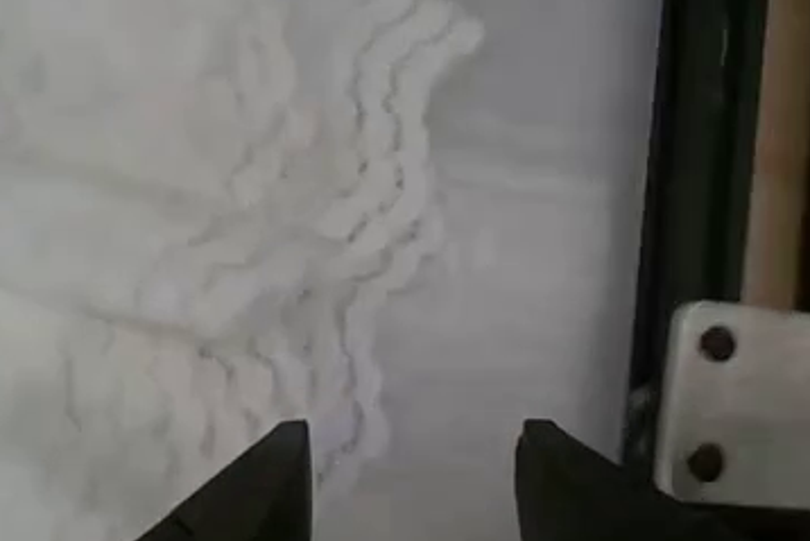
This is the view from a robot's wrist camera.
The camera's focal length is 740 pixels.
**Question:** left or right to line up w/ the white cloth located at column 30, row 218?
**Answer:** left

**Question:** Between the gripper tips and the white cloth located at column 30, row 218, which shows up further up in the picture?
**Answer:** the white cloth located at column 30, row 218

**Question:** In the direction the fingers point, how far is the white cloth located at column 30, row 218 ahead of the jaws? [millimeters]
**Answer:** roughly 68 millimeters

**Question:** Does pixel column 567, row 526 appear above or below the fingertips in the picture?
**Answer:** below

